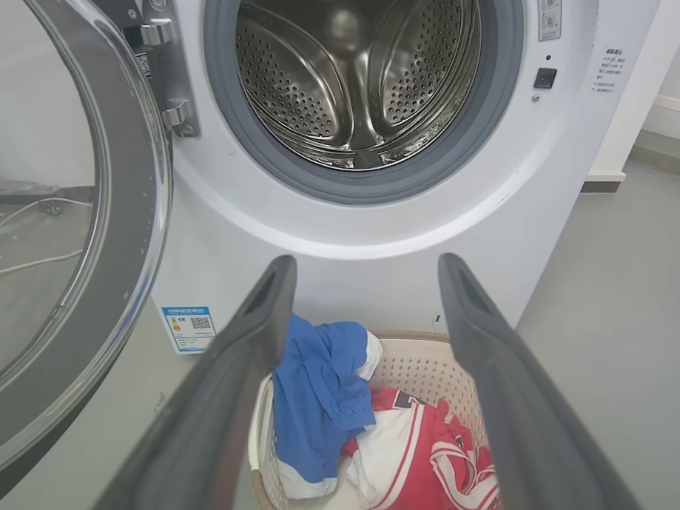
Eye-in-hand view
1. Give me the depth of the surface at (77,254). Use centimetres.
30.4 centimetres
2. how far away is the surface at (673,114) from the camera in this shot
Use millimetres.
1393 millimetres
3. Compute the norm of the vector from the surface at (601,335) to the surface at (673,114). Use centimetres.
138.1 centimetres
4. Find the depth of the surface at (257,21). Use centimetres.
66.5 centimetres
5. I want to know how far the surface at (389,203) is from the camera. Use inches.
19.4 inches
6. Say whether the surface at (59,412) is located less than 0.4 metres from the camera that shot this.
yes
